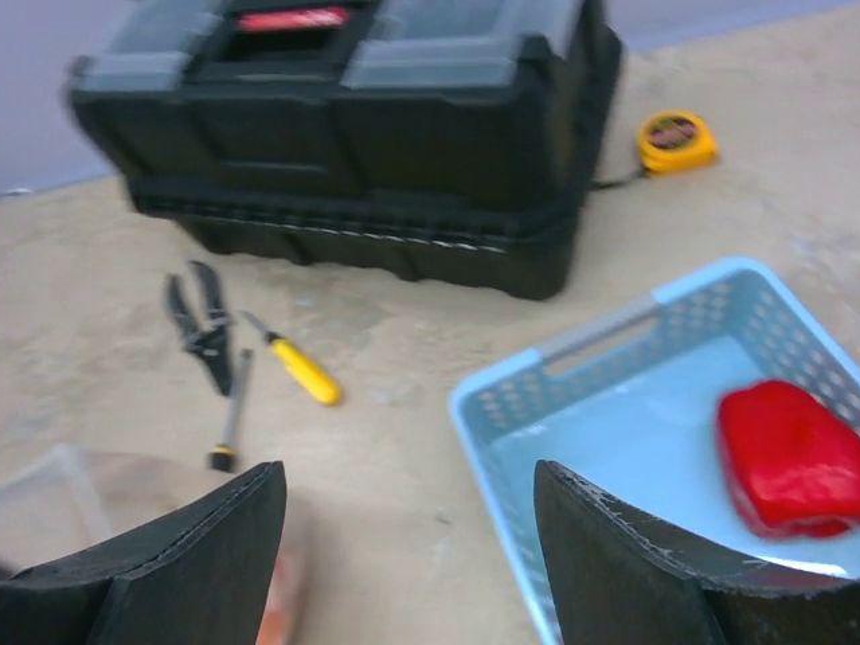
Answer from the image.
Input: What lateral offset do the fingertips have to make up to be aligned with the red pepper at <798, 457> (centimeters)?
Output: right: 21.2 cm
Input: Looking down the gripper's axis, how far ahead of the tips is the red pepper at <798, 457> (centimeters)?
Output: 9.8 cm
